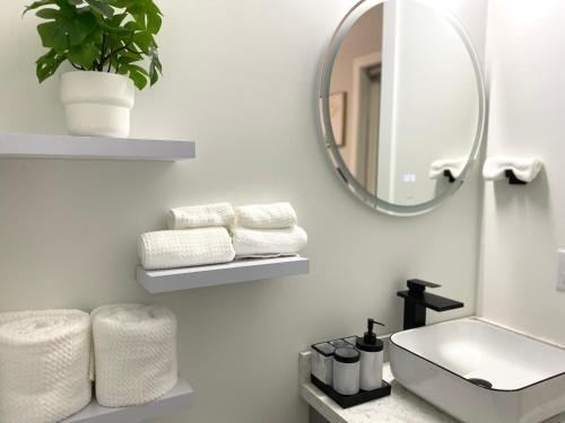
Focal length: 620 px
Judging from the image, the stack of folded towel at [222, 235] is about 0.39 meters long.
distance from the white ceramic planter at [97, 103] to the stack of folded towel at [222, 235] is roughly 0.41 meters
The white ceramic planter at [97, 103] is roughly 0.15 meters across.
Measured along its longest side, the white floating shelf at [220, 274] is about 0.39 meters.
